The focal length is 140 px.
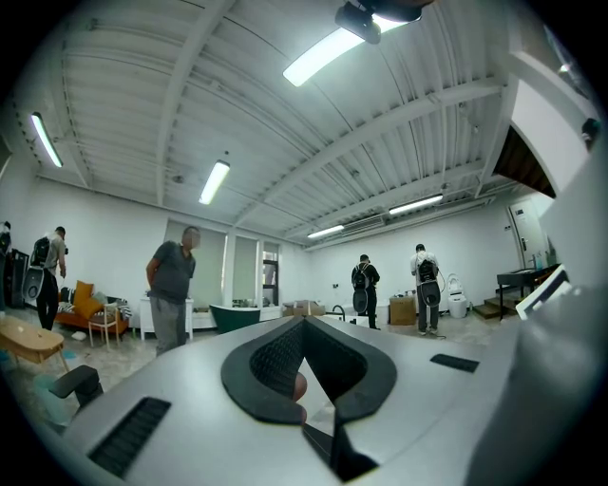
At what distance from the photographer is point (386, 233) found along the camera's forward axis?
4028mm

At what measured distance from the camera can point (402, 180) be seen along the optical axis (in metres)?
2.37

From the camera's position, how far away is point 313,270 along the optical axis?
220.39 inches

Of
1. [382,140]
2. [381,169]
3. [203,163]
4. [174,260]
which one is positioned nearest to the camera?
[174,260]

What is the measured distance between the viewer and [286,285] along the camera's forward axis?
4.90 meters

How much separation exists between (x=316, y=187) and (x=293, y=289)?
3.69 m

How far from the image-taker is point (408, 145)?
160.3cm

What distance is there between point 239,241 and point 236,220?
739mm

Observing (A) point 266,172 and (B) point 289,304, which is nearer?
(A) point 266,172

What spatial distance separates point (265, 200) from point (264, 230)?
1788mm

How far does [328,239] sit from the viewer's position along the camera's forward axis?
509.9 cm

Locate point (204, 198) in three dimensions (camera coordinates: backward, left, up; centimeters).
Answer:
(-216.6, 173.0, 78.7)

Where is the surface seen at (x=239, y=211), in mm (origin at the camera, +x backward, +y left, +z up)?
(-3414, 1612, 824)

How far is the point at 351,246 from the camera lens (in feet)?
15.57

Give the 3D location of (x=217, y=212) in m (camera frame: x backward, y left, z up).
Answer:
(-3.346, 2.237, 0.818)

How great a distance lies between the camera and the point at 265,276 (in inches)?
182.42

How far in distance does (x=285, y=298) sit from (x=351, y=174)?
13.864 feet

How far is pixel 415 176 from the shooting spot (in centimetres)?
219.2

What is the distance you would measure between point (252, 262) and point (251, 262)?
0.097ft

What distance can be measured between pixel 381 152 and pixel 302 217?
256.4 centimetres

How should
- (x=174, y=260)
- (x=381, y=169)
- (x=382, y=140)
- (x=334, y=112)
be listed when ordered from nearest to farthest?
(x=174, y=260), (x=334, y=112), (x=382, y=140), (x=381, y=169)

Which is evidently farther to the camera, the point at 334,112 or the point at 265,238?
the point at 265,238

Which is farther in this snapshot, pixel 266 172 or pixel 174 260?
pixel 266 172
